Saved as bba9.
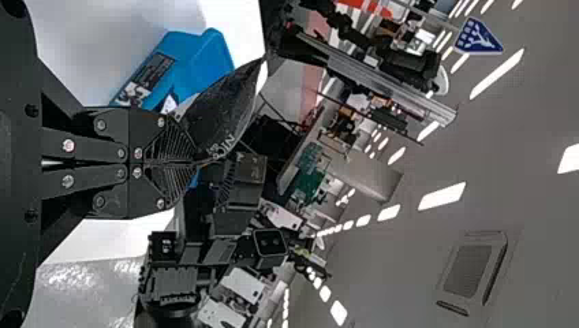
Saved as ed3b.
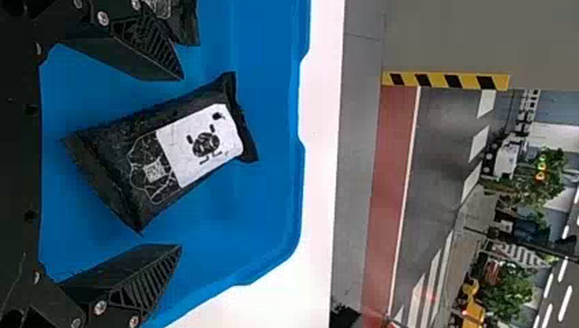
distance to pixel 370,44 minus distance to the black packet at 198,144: 1.78m
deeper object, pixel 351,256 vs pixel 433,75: pixel 351,256
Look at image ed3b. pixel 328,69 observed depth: 0.43m
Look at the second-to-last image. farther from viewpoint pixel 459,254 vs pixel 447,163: pixel 447,163
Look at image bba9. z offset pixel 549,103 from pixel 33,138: 3.14m
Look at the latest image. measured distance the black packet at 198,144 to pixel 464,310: 9.93m
